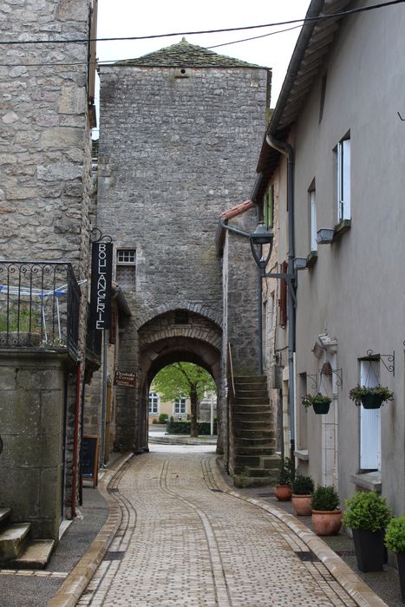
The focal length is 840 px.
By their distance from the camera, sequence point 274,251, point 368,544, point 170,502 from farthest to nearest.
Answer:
1. point 274,251
2. point 170,502
3. point 368,544

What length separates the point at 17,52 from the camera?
1124cm

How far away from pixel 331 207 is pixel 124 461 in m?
12.6

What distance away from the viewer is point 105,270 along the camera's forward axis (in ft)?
43.8

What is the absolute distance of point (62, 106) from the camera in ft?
36.6

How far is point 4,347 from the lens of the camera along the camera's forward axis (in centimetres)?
852

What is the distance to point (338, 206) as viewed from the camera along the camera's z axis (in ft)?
33.6

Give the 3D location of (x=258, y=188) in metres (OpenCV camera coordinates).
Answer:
(1.31, -2.67, 19.45)

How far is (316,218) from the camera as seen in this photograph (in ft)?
38.3

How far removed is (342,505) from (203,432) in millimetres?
39179

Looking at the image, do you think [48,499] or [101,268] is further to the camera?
[101,268]

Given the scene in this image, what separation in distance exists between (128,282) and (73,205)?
13.8m

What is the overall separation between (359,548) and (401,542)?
139 cm

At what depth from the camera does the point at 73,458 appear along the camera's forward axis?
11.0 meters

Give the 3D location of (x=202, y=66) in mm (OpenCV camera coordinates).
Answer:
(0, -7202, 25406)

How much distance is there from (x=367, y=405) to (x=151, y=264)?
17341 millimetres

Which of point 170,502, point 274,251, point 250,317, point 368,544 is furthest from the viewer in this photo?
point 250,317

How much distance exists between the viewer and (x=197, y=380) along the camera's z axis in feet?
131

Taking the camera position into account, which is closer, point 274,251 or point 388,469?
point 388,469

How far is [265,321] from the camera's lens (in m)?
19.8

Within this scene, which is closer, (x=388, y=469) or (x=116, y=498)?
(x=388, y=469)

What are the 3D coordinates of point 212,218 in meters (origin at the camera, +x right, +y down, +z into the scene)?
(0.31, -2.51, 24.86)

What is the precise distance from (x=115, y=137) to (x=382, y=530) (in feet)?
64.0
